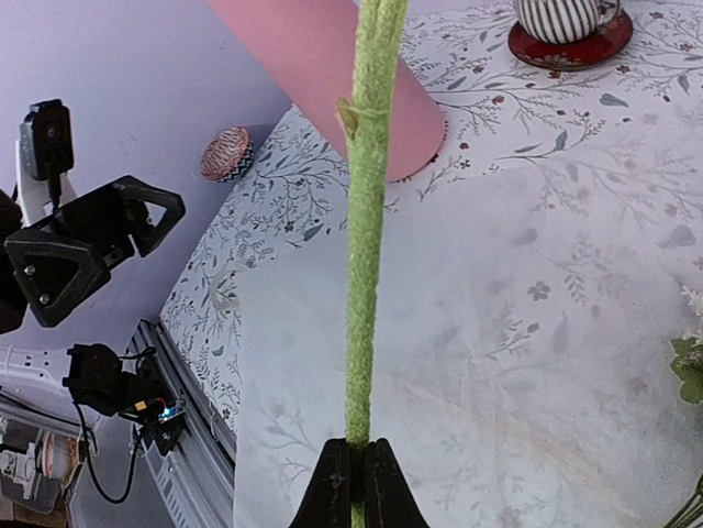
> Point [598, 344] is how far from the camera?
~0.216 metres
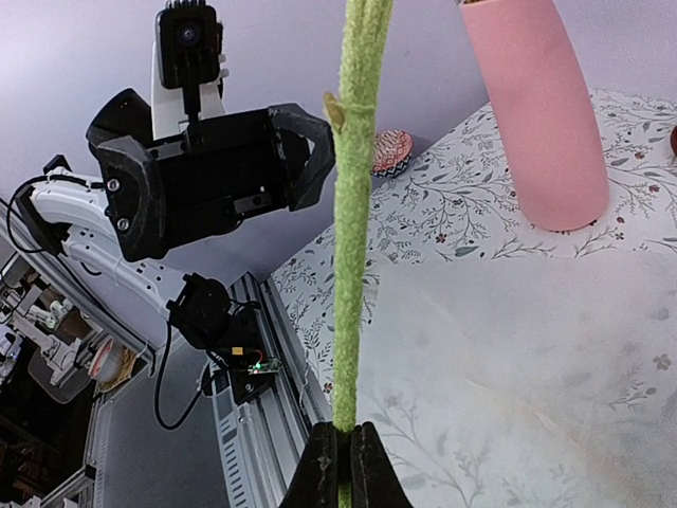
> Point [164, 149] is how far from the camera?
~0.190 metres
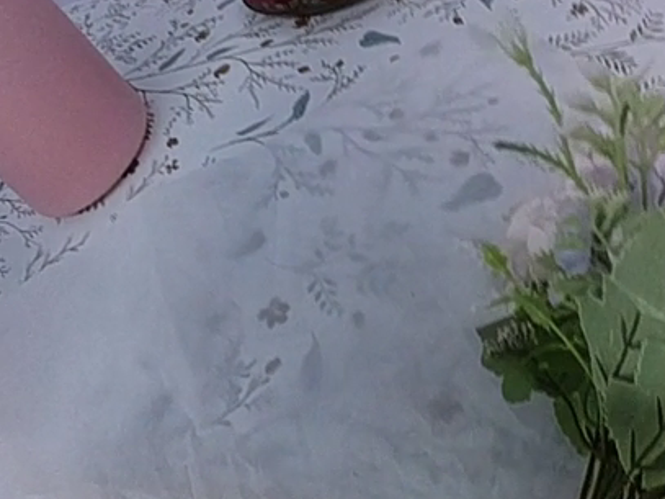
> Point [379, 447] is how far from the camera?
~0.231 metres
